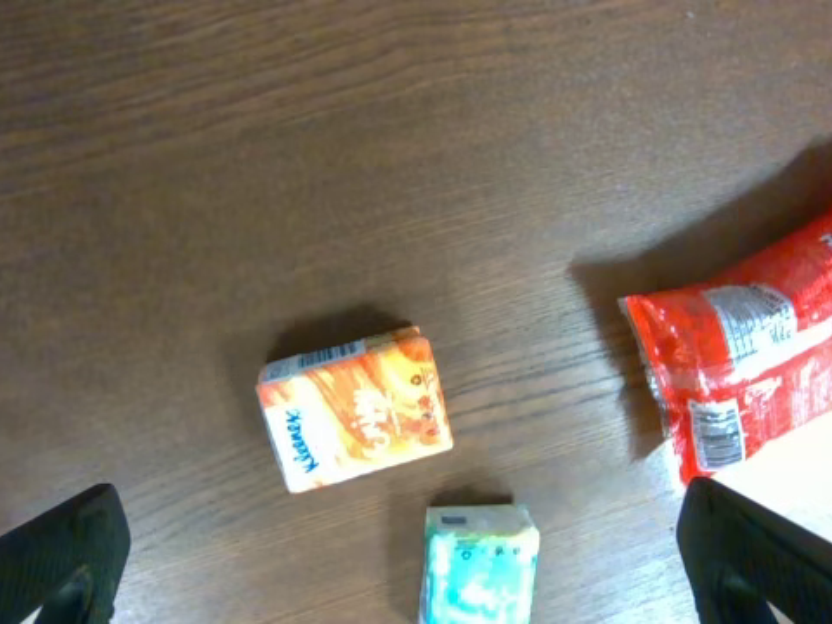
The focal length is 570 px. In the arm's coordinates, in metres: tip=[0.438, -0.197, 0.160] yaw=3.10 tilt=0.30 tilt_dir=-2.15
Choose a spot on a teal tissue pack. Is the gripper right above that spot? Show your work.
Teal tissue pack: at (479, 564)
Spot straight below the gripper: (348, 314)
Gap right in the image ≈ 0.059 m
Gap up in the image ≈ -0.117 m
Image right, in the arm's axes = (cos(yaw), sin(yaw)) = (cos(3.10), sin(3.10)) = (-0.999, 0.042)
Image up, in the arm's axes = (-sin(yaw), cos(yaw)) = (-0.042, -0.999)
Move = gap right * image right + gap up * image up = 0.059 * (-0.999, 0.042) + (-0.117) * (-0.042, -0.999) = (-0.054, 0.119) m
Target = tip + move = (0.438, -0.197) + (-0.054, 0.119) = (0.384, -0.078) m
Distance to move = sqrt((-0.054)^2 + 0.119^2) = 0.131 m
Lined up (within 0.02 m)? 0.131 >= 0.02, so no
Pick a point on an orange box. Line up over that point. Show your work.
Orange box: at (356, 413)
Spot straight below the gripper: (348, 314)
Gap right in the image ≈ 0.002 m
Gap up in the image ≈ -0.038 m
Image right, in the arm's axes = (cos(yaw), sin(yaw)) = (cos(3.10), sin(3.10)) = (-0.999, 0.042)
Image up, in the arm's axes = (-sin(yaw), cos(yaw)) = (-0.042, -0.999)
Move = gap right * image right + gap up * image up = 0.002 * (-0.999, 0.042) + (-0.038) * (-0.042, -0.999) = (0.000, 0.038) m
Target = tip + move = (0.438, -0.197) + (0.000, 0.038) = (0.438, -0.159) m
Distance to move = sqrt(0.000^2 + 0.038^2) = 0.038 m
Already lined up (within 0.02 m)? 0.038 >= 0.02, so no
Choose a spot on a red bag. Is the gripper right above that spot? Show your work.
Red bag: at (796, 302)
Spot straight below the gripper: (348, 314)
Gap right in the image ≈ 0.190 m
Gap up in the image ≈ 0.010 m
Image right, in the arm's axes = (cos(yaw), sin(yaw)) = (cos(3.10), sin(3.10)) = (-0.999, 0.042)
Image up, in the arm's axes = (-sin(yaw), cos(yaw)) = (-0.042, -0.999)
Move = gap right * image right + gap up * image up = 0.190 * (-0.999, 0.042) + 0.010 * (-0.042, -0.999) = (-0.190, -0.002) m
Target = tip + move = (0.438, -0.197) + (-0.190, -0.002) = (0.248, -0.199) m
Distance to move = sqrt((-0.190)^2 + (-0.002)^2) = 0.190 m
Lined up (within 0.02 m)? 0.190 >= 0.02, so no
